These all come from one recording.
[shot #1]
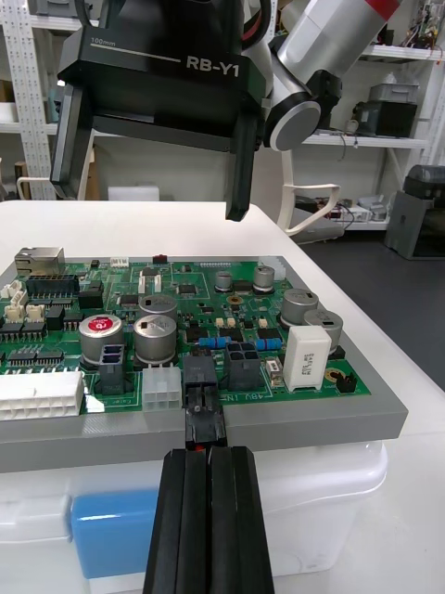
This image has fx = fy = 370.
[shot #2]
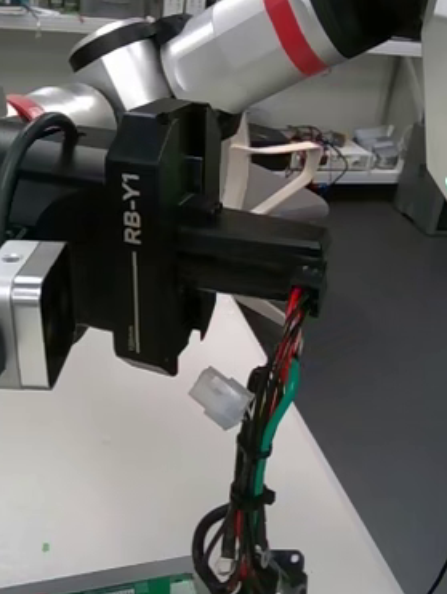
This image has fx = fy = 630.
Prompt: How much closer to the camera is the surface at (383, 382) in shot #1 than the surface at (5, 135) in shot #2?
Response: 101 mm.

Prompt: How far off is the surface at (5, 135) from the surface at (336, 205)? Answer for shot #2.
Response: About 3485 mm.

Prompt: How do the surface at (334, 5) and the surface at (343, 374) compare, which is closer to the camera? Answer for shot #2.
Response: The surface at (334, 5).

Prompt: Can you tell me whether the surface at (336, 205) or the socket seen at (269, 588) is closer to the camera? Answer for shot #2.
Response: The socket seen at (269, 588).

